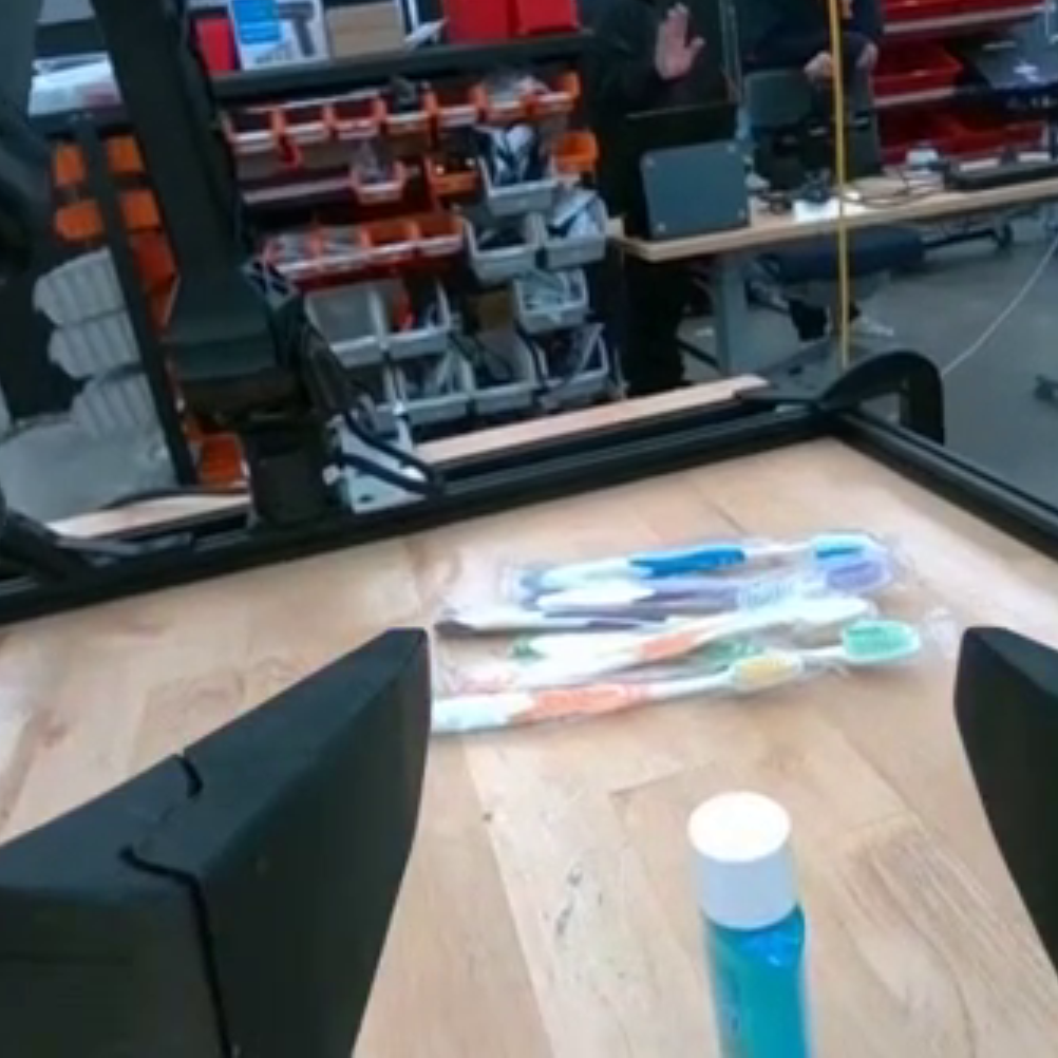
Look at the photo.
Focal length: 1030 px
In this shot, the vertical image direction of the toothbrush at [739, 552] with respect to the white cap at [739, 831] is up.
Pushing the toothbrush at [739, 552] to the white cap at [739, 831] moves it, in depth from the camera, closer
